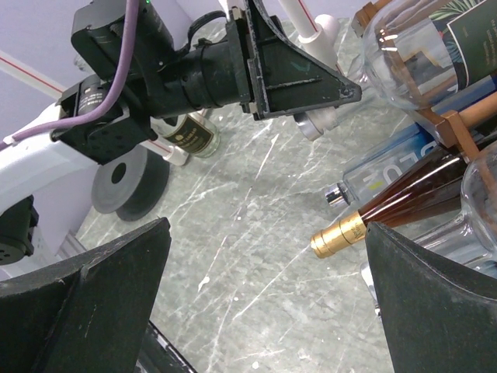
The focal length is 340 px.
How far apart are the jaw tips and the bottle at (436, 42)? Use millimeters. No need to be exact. Estimated at 192 mm.
